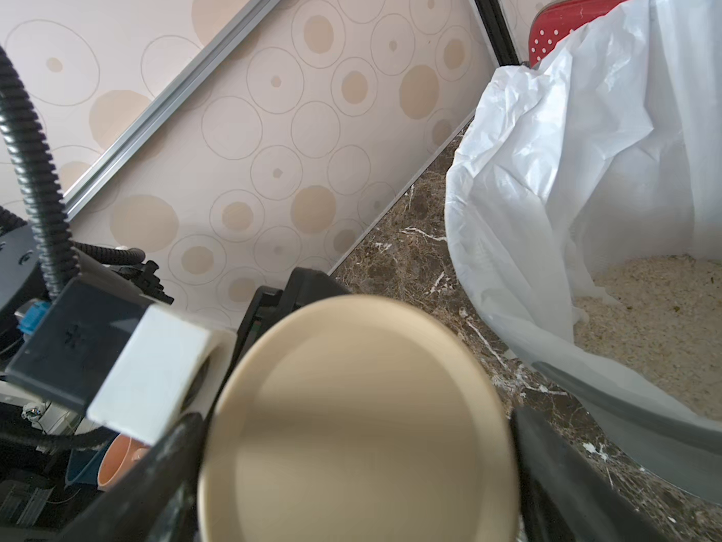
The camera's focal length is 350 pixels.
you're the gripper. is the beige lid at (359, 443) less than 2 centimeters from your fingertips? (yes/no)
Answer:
yes
